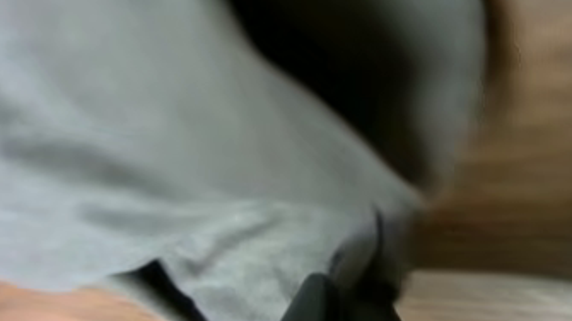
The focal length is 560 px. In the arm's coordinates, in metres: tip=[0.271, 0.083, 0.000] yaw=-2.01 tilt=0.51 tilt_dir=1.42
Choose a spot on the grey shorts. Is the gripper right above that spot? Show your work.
Grey shorts: at (23, 53)
Where the gripper would land: (367, 261)
Offset right in the image ≈ -0.088 m
Offset up in the image ≈ 0.022 m
Image right, in the arm's axes = (cos(yaw), sin(yaw)) = (cos(-2.01), sin(-2.01)) = (-0.425, -0.905)
Image up, in the arm's axes = (-sin(yaw), cos(yaw)) = (0.905, -0.425)
Move = offset right × image right + offset up × image up = -0.088 × (-0.425, -0.905) + 0.022 × (0.905, -0.425) = (0.057, 0.070) m
Target = tip + move = (0.271, 0.083) + (0.057, 0.070) = (0.328, 0.153) m
Distance to move = √(0.057² + 0.070²) = 0.090 m
Lined up (within 0.02 m)? 0.090 ≥ 0.02, so no
